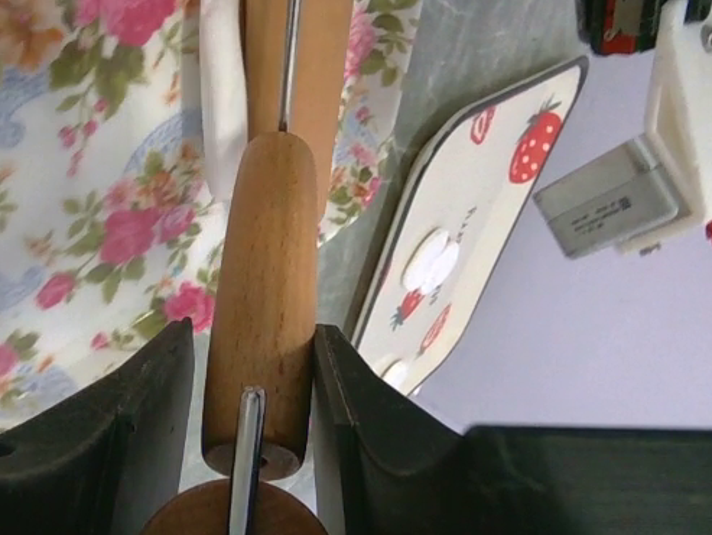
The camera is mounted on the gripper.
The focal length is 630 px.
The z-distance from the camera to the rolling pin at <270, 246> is 0.142m.
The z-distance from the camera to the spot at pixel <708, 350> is 0.614m.
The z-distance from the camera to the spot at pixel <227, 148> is 0.204m.
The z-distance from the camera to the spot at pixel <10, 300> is 0.181m.
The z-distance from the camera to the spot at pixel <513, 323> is 0.727m.
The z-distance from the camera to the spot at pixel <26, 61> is 0.144m.
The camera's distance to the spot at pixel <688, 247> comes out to 0.592m.
